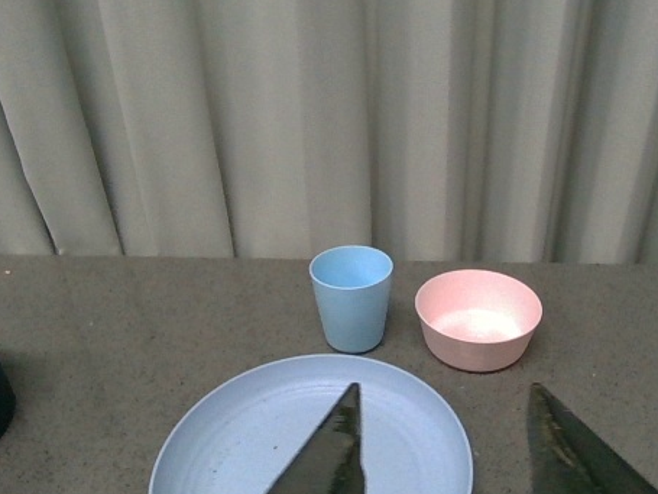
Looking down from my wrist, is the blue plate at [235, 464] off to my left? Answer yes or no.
Yes
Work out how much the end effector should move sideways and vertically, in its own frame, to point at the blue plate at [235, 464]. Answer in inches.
4.9 inches to the left, 11.0 inches down
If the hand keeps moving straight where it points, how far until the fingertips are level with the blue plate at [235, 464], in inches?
~9.0 inches
